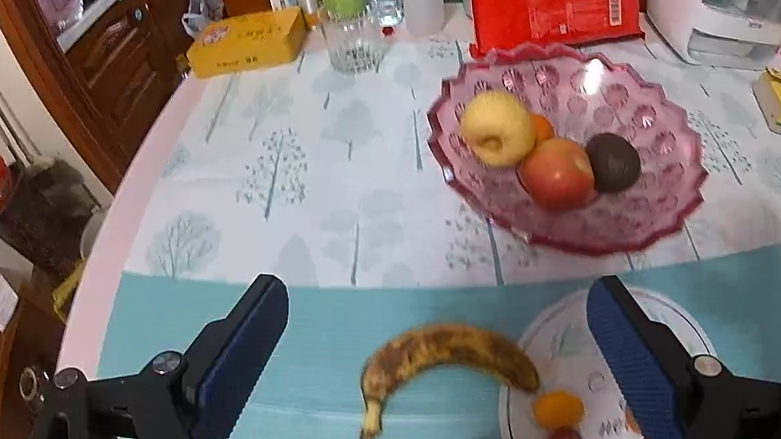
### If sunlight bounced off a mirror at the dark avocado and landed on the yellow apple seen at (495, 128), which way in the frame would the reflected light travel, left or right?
left

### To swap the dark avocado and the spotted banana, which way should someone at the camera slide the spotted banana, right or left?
right

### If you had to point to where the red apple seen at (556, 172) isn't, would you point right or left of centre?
left

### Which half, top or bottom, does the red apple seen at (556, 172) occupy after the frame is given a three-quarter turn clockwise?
top

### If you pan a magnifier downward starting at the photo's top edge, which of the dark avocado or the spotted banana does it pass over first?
the dark avocado

